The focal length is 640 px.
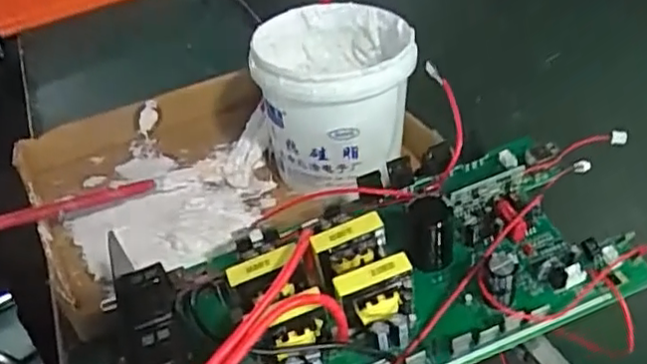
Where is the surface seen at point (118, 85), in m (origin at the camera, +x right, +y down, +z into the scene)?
(-0.300, -0.141, 0.946)

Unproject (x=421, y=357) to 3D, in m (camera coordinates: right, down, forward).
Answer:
(0.049, 0.088, 0.321)

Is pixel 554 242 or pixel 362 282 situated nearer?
pixel 362 282

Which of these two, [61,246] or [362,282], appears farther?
[61,246]

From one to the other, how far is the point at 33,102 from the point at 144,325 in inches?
17.16

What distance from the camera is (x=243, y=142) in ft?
1.82

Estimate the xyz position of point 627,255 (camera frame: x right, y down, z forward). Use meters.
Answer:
(0.168, 0.041, 0.351)

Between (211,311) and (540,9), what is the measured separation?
43.5cm

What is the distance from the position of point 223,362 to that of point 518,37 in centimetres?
46.2

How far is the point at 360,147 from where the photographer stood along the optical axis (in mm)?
494

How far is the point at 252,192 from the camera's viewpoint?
1.739 feet

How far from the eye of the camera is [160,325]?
32.1 cm

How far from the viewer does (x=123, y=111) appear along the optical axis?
1.992ft

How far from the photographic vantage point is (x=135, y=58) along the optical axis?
0.86 meters

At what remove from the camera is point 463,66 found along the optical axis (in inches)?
25.14

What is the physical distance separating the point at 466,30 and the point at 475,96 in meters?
0.12

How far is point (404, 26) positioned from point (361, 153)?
0.330 feet

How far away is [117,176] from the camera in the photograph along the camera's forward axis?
0.57 metres

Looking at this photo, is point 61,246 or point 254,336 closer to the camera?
point 254,336

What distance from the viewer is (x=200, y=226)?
501mm

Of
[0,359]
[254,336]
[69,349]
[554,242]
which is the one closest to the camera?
[254,336]

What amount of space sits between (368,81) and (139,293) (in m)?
0.21

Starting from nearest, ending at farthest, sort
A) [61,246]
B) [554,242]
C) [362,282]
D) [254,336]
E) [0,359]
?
[254,336], [362,282], [554,242], [61,246], [0,359]
